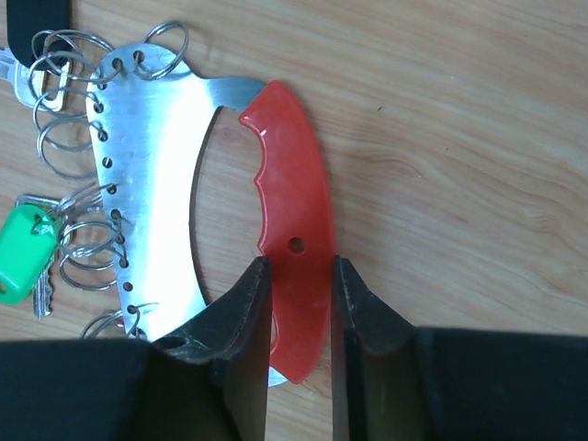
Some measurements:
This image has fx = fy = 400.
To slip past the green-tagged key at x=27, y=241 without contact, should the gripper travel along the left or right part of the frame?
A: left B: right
B

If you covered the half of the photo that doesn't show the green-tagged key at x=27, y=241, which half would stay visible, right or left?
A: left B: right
A

